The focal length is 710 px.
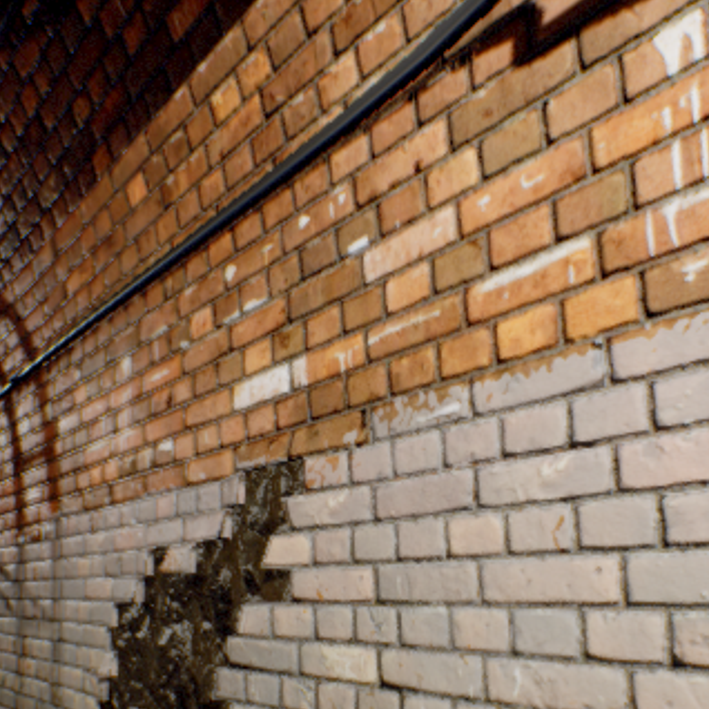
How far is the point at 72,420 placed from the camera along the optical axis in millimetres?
3262

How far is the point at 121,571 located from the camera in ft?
8.76

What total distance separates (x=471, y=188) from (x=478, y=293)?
0.22 metres

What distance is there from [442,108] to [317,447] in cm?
81

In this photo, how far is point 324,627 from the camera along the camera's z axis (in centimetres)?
167

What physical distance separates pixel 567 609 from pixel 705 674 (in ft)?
0.84

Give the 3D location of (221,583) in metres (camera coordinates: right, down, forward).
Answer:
(-0.40, 0.69, 2.07)

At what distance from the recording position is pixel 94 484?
9.80 ft

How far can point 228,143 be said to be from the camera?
2.27 metres

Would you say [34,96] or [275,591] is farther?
[34,96]

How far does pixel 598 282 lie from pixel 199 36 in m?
1.56

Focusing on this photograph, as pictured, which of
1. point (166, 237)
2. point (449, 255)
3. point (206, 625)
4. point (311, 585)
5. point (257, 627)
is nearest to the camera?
point (449, 255)

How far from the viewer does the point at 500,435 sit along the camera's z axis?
1356mm

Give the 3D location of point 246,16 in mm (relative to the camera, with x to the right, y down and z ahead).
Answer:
(-276, -865, 2138)

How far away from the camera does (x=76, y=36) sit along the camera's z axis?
275cm

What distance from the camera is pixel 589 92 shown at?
52.2 inches

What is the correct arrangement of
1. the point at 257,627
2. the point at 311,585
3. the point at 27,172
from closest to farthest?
the point at 311,585 < the point at 257,627 < the point at 27,172

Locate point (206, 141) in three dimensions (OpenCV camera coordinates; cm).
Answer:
(-44, -61, 236)

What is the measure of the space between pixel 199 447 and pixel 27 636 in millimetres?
1939

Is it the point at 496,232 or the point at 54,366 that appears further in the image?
the point at 54,366

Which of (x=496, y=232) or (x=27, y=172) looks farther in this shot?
(x=27, y=172)

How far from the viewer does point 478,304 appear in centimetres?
146

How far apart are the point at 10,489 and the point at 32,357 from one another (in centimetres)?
80
